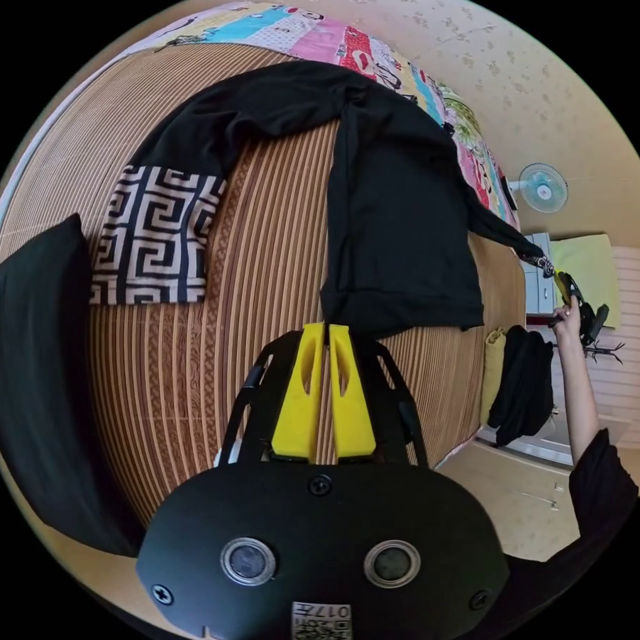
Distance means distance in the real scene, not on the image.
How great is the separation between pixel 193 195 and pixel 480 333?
29.65 inches

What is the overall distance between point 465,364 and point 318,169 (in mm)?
569

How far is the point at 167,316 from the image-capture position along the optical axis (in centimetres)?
15.6

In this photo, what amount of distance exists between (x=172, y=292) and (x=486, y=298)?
2.624 feet

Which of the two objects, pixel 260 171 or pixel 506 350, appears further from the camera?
pixel 506 350

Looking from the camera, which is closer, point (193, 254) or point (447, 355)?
point (193, 254)

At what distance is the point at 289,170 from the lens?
0.208 m

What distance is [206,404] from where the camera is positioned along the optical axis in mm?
173

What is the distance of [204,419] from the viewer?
171mm

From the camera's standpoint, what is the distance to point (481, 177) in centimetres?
60.7

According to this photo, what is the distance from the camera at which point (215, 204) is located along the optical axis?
0.161 meters

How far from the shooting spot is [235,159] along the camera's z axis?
0.562 feet

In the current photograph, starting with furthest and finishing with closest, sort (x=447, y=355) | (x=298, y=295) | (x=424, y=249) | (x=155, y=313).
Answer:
(x=447, y=355) → (x=424, y=249) → (x=298, y=295) → (x=155, y=313)

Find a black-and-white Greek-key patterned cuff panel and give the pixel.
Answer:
[156,234]

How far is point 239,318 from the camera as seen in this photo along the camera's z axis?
19.0cm

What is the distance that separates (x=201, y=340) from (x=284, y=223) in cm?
15.1

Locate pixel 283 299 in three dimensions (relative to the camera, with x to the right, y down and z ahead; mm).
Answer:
(-39, -22, 213)

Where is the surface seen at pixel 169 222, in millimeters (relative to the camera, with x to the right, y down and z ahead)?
(-144, -94, 146)

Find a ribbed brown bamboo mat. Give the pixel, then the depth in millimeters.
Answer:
[262,266], 201 millimeters
